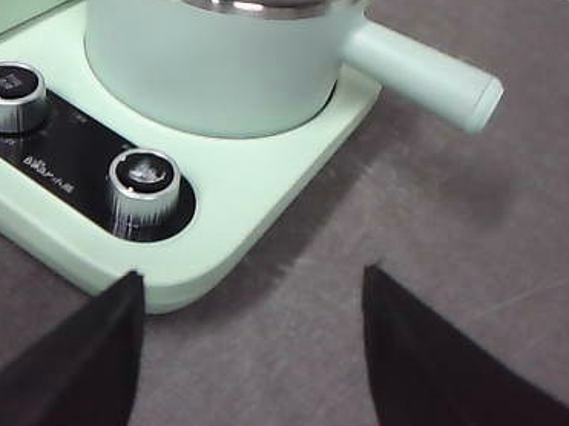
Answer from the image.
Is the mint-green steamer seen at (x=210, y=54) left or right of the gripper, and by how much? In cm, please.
Roughly 2.0 cm left.
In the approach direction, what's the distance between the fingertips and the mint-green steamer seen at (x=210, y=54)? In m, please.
The mint-green steamer seen at (x=210, y=54) is 0.219 m ahead.
